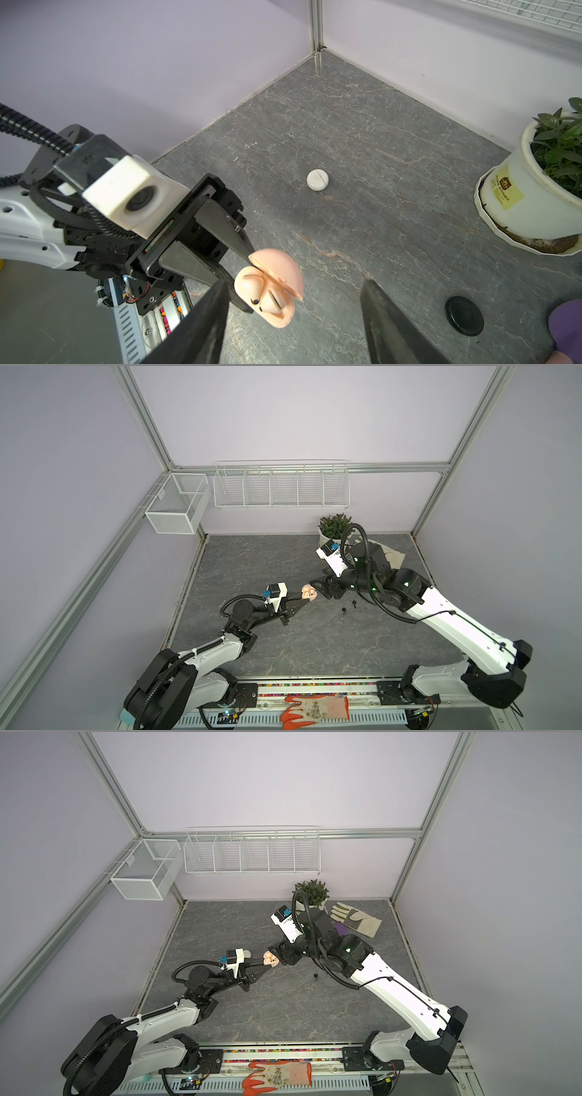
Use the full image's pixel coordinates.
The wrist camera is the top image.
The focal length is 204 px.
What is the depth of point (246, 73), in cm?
66.0
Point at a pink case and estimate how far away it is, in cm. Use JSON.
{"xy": [267, 293], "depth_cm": 14.0}
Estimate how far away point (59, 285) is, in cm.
45.6
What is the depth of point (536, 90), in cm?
38.8
